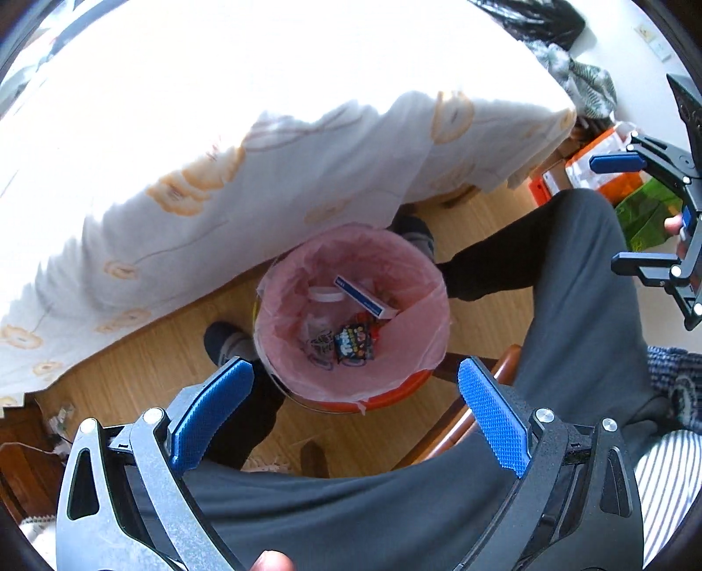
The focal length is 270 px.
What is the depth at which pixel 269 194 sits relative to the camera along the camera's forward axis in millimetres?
217

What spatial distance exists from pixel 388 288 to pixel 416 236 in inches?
8.36

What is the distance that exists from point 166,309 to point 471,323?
2.599ft

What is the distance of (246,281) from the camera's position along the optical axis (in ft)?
2.23

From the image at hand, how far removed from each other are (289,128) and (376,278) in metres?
0.46

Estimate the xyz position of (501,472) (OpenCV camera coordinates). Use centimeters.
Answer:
(11.8, 14.3, 14.7)

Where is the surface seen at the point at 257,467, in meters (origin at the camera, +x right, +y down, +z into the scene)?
(-0.255, 0.506, 0.604)

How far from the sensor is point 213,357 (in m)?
0.60

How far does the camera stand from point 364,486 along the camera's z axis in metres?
0.17

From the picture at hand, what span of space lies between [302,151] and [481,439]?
0.28 metres

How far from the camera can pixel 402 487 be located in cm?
16.1

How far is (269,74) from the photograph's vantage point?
173 millimetres

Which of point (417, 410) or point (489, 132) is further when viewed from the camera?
point (417, 410)

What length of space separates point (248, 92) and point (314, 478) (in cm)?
34.7

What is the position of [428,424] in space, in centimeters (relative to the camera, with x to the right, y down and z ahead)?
(24.0, 41.2, 71.5)

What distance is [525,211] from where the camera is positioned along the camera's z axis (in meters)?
0.90

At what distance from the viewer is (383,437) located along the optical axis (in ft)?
2.25

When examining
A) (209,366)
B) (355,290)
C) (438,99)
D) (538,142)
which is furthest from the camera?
(209,366)

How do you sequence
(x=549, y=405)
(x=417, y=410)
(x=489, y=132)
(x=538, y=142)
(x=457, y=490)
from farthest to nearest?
(x=417, y=410) → (x=538, y=142) → (x=489, y=132) → (x=549, y=405) → (x=457, y=490)

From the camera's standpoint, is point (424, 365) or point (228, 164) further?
point (424, 365)

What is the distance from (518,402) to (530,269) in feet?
1.30

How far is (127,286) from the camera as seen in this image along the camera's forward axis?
0.715 feet

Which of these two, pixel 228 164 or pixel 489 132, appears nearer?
pixel 228 164
